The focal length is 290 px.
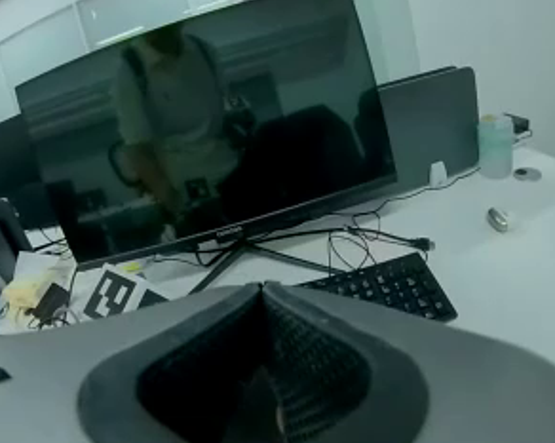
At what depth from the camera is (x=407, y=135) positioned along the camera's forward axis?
1.833ft

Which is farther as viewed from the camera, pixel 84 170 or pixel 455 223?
pixel 455 223

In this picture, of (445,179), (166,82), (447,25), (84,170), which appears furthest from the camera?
(447,25)

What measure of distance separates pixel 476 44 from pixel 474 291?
1580mm

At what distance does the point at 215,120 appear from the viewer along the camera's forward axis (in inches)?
16.36

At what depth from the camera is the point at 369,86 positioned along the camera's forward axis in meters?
0.419

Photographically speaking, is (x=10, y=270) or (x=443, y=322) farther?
(x=10, y=270)

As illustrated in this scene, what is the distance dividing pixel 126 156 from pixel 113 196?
75mm

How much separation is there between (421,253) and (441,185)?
23.8cm

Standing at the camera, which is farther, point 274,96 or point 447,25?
point 447,25

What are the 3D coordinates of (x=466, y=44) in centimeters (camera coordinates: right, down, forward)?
(113.2, -95.4, 128.0)

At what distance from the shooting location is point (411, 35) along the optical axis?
1.727 metres

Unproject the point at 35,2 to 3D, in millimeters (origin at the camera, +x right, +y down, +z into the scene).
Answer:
(-2533, -2057, 1788)

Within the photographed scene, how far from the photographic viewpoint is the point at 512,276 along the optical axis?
366mm

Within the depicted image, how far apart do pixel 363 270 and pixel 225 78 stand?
1.194ft

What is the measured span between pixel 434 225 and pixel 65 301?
77.2 centimetres

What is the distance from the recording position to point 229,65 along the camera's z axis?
0.385m

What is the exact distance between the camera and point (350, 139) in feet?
1.476

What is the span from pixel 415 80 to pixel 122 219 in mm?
618

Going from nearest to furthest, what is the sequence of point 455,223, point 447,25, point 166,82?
point 166,82, point 455,223, point 447,25

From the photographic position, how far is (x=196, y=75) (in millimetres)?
385

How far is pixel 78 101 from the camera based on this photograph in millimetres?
378

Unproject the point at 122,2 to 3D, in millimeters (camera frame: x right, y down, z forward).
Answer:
(-1526, -2023, 1998)
